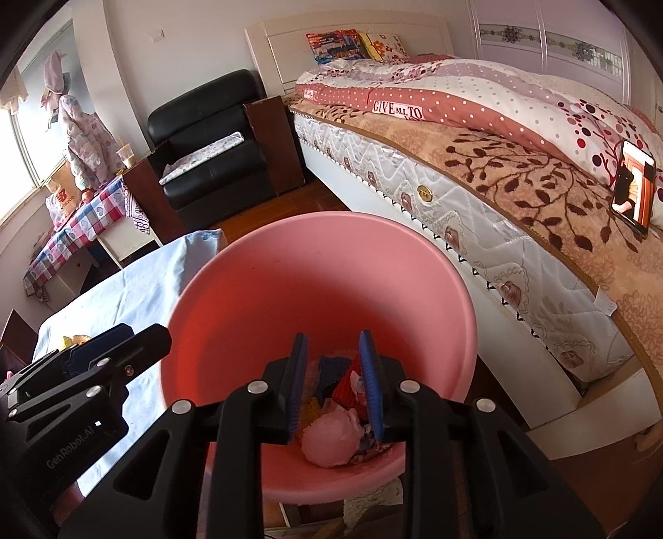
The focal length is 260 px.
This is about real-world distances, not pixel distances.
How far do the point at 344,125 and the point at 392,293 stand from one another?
593 millimetres

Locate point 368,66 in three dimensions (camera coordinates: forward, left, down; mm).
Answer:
(1078, -202, -1167)

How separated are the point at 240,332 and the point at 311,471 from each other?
155 millimetres

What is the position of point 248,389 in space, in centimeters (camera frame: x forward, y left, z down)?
(7.3, 2.7, 3.7)

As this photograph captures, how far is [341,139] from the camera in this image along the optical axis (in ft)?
2.394

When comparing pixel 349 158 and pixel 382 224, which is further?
pixel 349 158

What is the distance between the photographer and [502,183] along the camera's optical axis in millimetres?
279

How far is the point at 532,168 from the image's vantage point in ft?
0.859

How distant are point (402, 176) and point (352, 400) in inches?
18.18

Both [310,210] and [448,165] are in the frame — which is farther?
[310,210]

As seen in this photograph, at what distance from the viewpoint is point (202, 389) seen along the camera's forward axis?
178mm

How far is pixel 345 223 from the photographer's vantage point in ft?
0.737

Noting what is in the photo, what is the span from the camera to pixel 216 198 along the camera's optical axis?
1.199 m

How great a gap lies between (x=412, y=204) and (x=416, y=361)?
0.383m

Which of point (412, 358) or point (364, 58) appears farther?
point (364, 58)

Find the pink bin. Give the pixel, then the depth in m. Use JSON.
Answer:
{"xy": [257, 290], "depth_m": 0.252}

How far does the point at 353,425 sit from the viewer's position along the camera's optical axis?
23.4 centimetres

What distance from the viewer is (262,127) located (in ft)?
3.516
